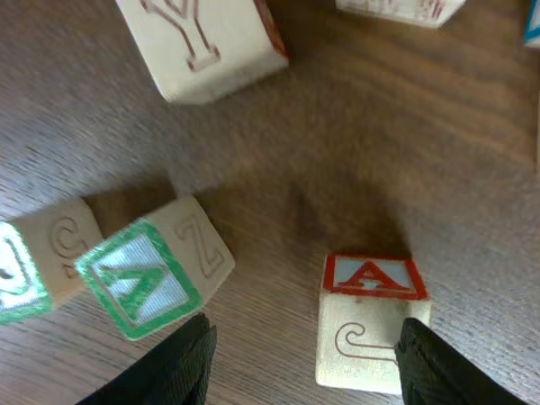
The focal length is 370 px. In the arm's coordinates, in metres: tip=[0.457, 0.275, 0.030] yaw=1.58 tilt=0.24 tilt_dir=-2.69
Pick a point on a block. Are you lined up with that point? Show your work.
Block: pixel (372, 293)
Going straight down, the gripper lands at: (314, 277)
Gap right in the picture ≈ 0.018 m
Gap up in the picture ≈ 0.009 m (measured parallel to the ground, though from here the point appears below the landing spot)
Picture right, in the arm's axes = (cos(yaw), sin(yaw)) = (cos(1.58), sin(1.58)) = (-0.009, 1.000)
Picture up, in the arm's axes = (-sin(yaw), cos(yaw)) = (-1.000, -0.009)
Move = gap right · picture right + gap up · picture up = 0.018 · (-0.009, 1.000) + 0.009 · (-1.000, -0.009) = (-0.009, 0.018) m
Goal = tip + move = (0.457, 0.275) + (-0.009, 0.018) = (0.448, 0.293) m
Length of the move = √((-0.009)² + 0.018²) = 0.02012 m
Lined up (within 0.02 m)? 0.02012 ≥ 0.02, so no
